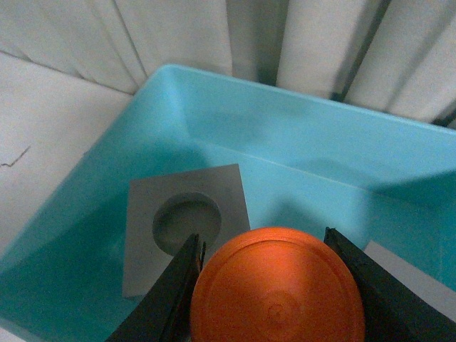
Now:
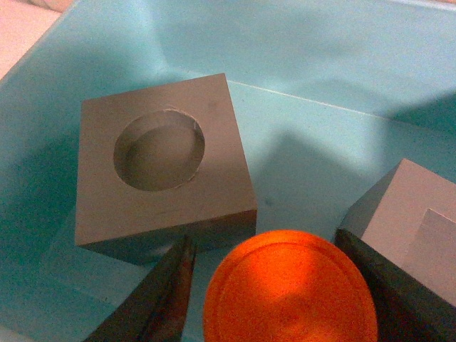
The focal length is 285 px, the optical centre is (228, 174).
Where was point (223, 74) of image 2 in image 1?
[236, 163]
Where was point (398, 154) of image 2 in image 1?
[380, 222]
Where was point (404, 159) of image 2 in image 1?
[371, 240]
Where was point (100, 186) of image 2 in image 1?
[142, 251]
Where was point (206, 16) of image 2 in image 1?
[224, 108]
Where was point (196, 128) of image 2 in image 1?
[214, 207]
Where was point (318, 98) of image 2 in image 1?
[313, 171]
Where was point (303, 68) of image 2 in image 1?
[301, 150]
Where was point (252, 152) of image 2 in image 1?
[258, 215]
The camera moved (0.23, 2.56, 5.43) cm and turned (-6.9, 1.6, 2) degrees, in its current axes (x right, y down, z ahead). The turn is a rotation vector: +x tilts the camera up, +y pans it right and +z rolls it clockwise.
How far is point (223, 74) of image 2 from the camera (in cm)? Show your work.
Same point in image 1: (236, 163)
Lens distortion: small
Without the rotation = (236, 163) rotated by (6.9, -1.6, -2) degrees = (227, 128)
Parallax in y = 128 − 74 = 54 px
Pixels from centre = 128 − 174 = -46 px
Depth = (focal length × move down − pixels from centre × move ahead) ÷ parallax = (285 × 2.56 − (-46) × 5.43) ÷ 54 = (729.6 − (-249.78)) ÷ 54 = 979.38 ÷ 54 = 18.1 cm
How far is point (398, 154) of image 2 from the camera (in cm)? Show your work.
Same point in image 1: (380, 222)
Lens distortion: small
Without the rotation = (380, 222) rotated by (6.9, -1.6, -2) degrees = (369, 182)
Parallax in x = 369 − 398 = -29 px
Pixels from centre = 369 − 228 = 141 px
Depth = (focal length × move right − pixels from centre × move ahead) ÷ parallax = (285 × 0.23 − 141 × 5.43) ÷ (-29) = (65.55 − 765.63) ÷ (-29) = -700.08 ÷ (-29) = 24.1 cm
